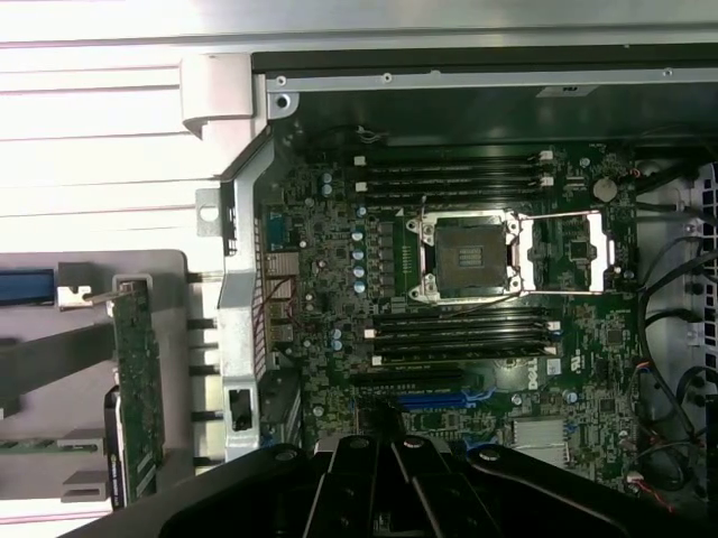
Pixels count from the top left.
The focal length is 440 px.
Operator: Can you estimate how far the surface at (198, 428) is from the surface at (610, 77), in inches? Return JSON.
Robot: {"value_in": 15.1}
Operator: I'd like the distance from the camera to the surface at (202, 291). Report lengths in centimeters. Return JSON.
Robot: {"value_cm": 37.4}
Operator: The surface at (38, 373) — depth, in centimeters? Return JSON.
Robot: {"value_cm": 27.3}
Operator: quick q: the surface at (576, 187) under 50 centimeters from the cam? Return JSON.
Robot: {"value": true}
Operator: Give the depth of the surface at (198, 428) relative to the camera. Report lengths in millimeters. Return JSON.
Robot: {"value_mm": 377}
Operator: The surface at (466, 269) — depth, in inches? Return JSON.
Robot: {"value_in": 14.1}
